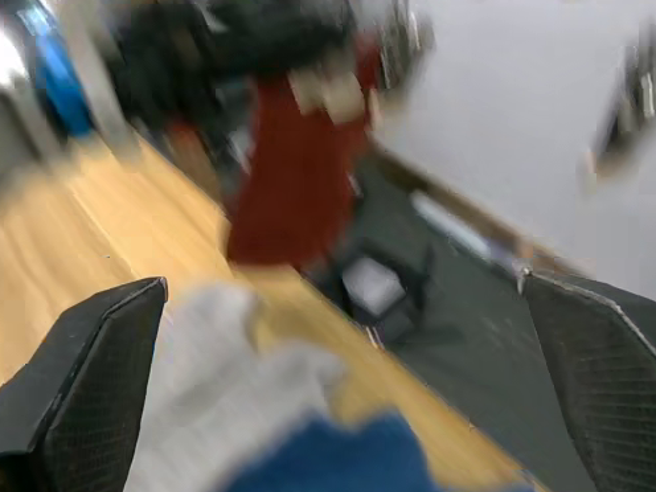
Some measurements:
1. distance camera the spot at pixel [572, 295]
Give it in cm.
Maybe 9.0 cm.
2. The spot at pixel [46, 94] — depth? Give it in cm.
19.9 cm from the camera.
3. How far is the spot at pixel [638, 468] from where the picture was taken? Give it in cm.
The spot at pixel [638, 468] sits about 7.2 cm away.
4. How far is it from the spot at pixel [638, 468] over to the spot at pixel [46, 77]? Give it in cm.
roughly 21.9 cm
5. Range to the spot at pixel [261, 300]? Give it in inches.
About 16.6 in from the camera.
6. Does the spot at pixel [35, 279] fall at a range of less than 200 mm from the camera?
No.
